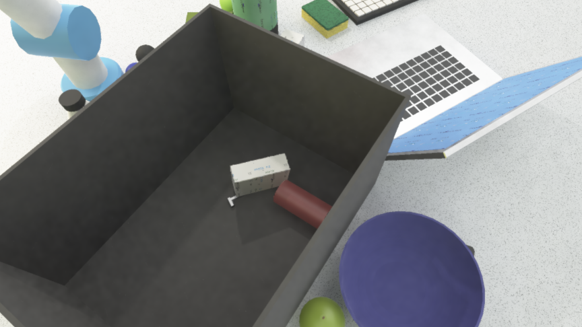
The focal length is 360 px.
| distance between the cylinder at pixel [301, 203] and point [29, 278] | 35 cm |
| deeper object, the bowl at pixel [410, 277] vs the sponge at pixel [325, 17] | the sponge |
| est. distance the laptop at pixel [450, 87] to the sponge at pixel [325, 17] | 30 cm |
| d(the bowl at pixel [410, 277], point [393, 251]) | 4 cm |
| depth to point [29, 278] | 43 cm |
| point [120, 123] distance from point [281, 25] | 47 cm |
